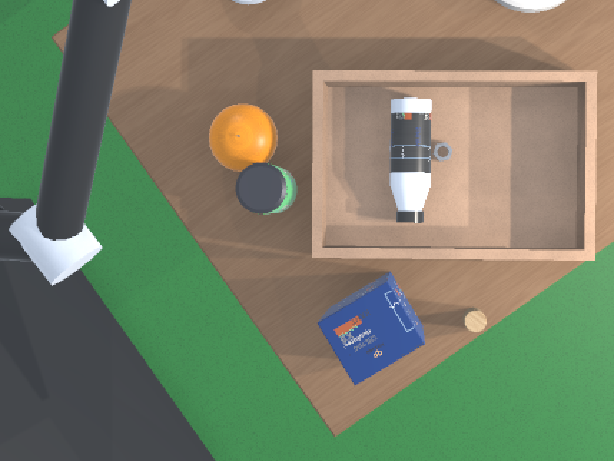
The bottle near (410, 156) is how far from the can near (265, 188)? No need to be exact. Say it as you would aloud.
eighteen centimetres
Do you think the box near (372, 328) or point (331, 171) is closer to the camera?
the box near (372, 328)
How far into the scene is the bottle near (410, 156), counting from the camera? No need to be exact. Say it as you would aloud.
one hundred forty-three centimetres
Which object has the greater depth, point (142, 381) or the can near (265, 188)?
point (142, 381)
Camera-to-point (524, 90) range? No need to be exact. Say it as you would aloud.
one hundred forty-seven centimetres
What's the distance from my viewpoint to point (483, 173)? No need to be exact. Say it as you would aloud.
one hundred forty-seven centimetres
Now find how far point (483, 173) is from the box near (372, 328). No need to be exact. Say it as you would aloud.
twenty-eight centimetres
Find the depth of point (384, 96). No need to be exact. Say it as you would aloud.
one hundred forty-eight centimetres
